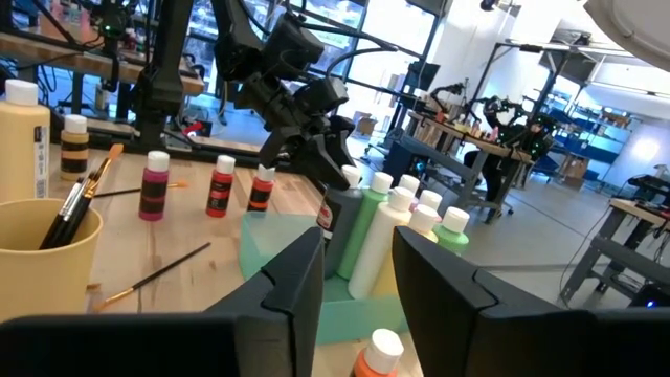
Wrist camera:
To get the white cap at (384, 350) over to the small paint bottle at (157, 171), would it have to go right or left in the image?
Left.
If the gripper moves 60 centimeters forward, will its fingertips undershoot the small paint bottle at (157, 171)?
Nope.
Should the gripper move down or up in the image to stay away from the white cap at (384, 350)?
Up.
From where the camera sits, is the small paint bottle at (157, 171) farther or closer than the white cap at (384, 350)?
Farther.
